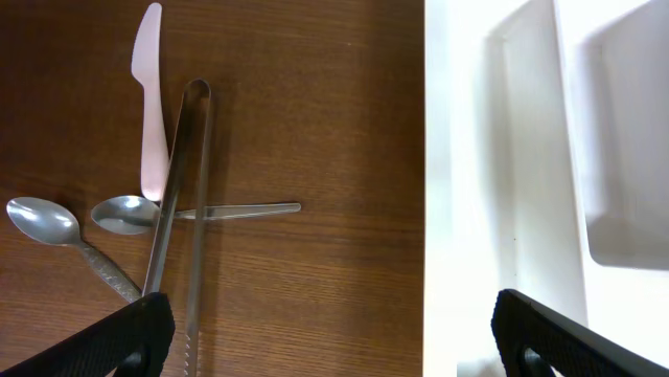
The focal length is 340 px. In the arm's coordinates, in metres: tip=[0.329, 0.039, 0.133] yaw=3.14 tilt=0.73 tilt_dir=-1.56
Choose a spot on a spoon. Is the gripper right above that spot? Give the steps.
Spoon: pixel (43, 219)
Where the gripper would land: (334, 294)
Offset right in the image ≈ -0.195 m
Offset up in the image ≈ 0.046 m
Image right, in the arm's axes = (cos(yaw), sin(yaw)) = (cos(3.14), sin(3.14)) = (-1.000, 0.002)
Image up, in the arm's axes = (-sin(yaw), cos(yaw)) = (-0.002, -1.000)
Move = offset right × image right + offset up × image up = -0.195 × (-1.000, 0.002) + 0.046 × (-0.002, -1.000) = (0.195, -0.046) m
New position = tip + move = (0.329, 0.039) + (0.195, -0.046) = (0.524, -0.007) m
Length of the move = √(0.195² + (-0.046)²) = 0.200 m
Lined up (within 0.02 m)? 0.200 ≥ 0.02, so no
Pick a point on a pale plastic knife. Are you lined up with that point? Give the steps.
Pale plastic knife: pixel (144, 52)
Where the gripper would land: (334, 294)
Offset right in the image ≈ -0.158 m
Offset up in the image ≈ 0.188 m
Image right, in the arm's axes = (cos(yaw), sin(yaw)) = (cos(3.14), sin(3.14)) = (-1.000, 0.002)
Image up, in the arm's axes = (-sin(yaw), cos(yaw)) = (-0.002, -1.000)
Move = offset right × image right + offset up × image up = -0.158 × (-1.000, 0.002) + 0.188 × (-0.002, -1.000) = (0.158, -0.188) m
New position = tip + move = (0.329, 0.039) + (0.158, -0.188) = (0.487, -0.149) m
Length of the move = √(0.158² + (-0.188)²) = 0.246 m
Lined up (within 0.02 m)? 0.246 ≥ 0.02, so no
